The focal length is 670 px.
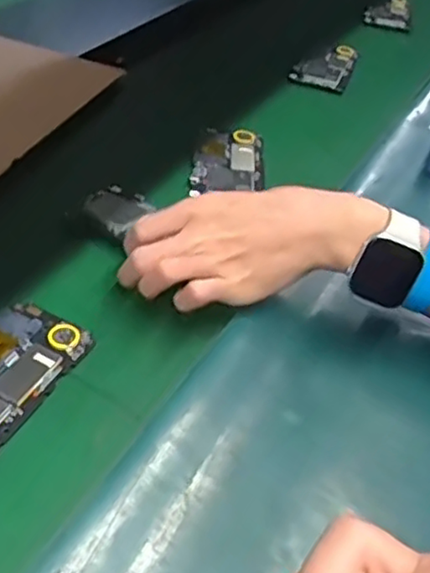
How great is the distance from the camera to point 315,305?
52.6 centimetres

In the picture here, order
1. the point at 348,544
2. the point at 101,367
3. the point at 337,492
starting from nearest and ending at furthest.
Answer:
the point at 348,544 → the point at 337,492 → the point at 101,367

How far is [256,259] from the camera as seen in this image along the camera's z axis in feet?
1.50

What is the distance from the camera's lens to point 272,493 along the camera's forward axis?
392 millimetres

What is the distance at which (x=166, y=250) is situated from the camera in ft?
1.48

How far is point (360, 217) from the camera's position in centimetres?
45.4

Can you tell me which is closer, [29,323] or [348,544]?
[348,544]

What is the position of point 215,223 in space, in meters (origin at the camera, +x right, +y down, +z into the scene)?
(0.001, -0.043, 0.453)

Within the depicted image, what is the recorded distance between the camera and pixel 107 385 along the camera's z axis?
0.43 meters

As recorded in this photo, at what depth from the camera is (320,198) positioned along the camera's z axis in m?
0.46

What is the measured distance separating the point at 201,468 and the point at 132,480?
0.137 feet

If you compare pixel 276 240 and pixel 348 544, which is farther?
pixel 276 240

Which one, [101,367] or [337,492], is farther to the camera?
[101,367]

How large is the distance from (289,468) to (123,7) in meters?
0.85

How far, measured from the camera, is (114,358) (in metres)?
0.44

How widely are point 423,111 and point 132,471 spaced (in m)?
0.52

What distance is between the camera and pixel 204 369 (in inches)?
17.21

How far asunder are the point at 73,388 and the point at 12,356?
4.5 centimetres

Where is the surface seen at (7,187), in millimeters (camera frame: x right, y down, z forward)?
(-178, -85, 566)

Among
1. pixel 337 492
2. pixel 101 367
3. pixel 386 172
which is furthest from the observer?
pixel 386 172

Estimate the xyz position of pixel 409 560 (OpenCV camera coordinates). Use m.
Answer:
(0.070, 0.099, 0.256)

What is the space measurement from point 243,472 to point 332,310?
172 millimetres

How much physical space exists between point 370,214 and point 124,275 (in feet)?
0.57
